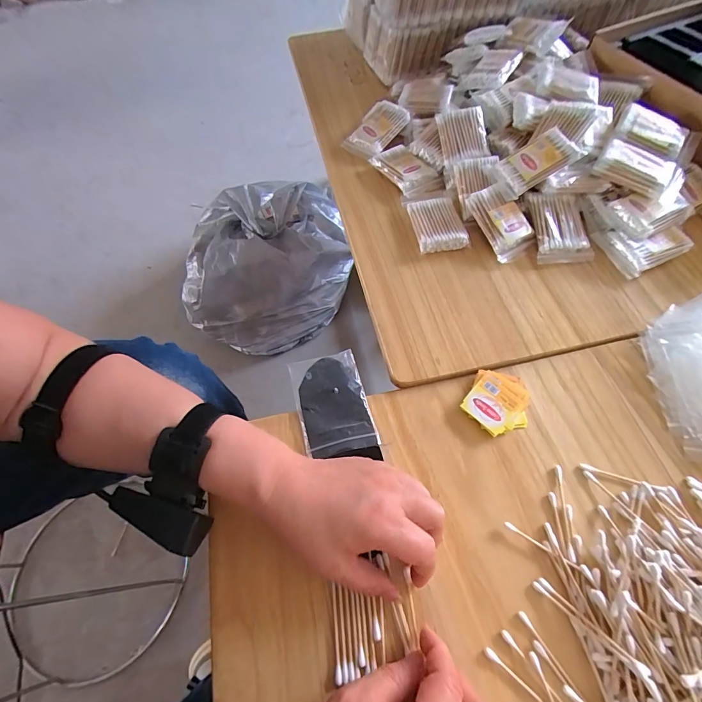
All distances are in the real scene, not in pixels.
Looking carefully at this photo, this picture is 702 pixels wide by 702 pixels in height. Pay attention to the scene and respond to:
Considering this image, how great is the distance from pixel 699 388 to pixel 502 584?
0.250 m

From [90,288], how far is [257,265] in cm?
74.1

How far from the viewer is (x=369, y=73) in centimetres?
65.0

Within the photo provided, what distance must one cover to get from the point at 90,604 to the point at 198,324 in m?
0.619

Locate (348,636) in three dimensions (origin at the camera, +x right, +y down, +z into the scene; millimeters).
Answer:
(-2, 205, 265)

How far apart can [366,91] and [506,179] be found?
15.85 inches

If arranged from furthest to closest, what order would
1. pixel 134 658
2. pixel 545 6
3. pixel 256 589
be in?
pixel 134 658 > pixel 545 6 > pixel 256 589

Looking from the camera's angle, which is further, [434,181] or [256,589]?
[434,181]

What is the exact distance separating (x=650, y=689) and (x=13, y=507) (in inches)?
20.51

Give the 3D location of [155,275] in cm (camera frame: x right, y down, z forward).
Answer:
(-62.6, -24.2, 118.0)

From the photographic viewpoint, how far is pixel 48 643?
721mm

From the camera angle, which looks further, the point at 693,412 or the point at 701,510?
the point at 693,412

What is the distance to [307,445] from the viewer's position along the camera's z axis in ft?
1.095

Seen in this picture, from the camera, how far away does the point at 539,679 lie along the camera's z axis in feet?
0.821

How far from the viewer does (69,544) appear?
79.4 centimetres

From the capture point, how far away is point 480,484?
0.313 meters

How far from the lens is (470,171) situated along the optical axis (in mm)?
456

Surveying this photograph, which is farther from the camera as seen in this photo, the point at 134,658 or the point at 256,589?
the point at 134,658

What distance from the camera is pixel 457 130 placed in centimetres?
47.7

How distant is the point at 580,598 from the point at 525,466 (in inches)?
3.79

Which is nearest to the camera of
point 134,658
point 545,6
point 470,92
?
point 470,92

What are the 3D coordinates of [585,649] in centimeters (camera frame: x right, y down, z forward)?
(16.2, 20.7, 25.6)

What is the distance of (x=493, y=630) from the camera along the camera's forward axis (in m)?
0.265
